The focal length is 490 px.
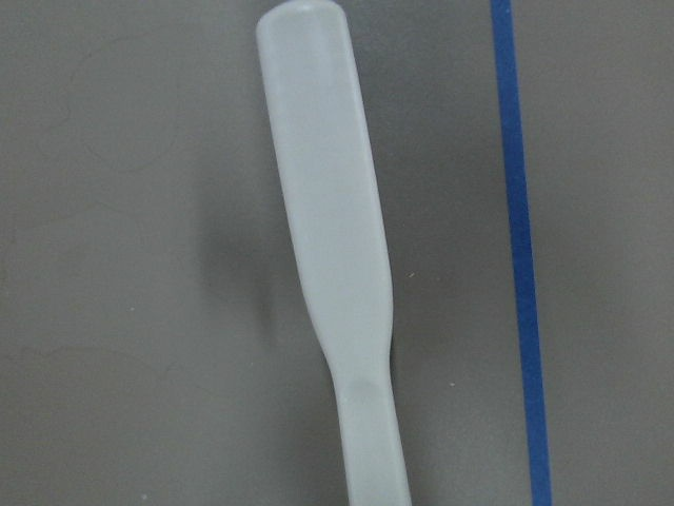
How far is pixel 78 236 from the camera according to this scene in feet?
0.861

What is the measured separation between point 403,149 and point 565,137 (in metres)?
0.081

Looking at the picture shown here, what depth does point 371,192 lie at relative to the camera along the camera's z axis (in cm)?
19.6

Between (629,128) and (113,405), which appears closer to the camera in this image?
(629,128)

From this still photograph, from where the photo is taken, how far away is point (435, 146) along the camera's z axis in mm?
249

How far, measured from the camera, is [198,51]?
255mm

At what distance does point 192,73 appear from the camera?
255 mm

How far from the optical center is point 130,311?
26.2cm

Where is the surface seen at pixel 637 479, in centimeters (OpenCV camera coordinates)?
(15.4, 11.7, 24.8)

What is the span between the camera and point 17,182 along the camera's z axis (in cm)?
26.4

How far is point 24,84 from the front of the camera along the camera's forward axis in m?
0.261

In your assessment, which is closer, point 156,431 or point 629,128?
point 629,128

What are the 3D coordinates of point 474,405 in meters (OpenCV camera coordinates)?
(0.071, 0.080, 0.252)

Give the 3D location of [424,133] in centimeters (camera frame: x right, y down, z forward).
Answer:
(4.4, -6.0, 24.9)

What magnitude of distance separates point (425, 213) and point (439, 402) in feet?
0.322

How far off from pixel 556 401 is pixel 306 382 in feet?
0.423

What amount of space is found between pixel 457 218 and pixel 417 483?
14.0cm

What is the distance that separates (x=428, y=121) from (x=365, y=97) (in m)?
0.034

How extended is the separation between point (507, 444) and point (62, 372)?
241 mm

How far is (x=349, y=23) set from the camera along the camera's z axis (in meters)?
0.250
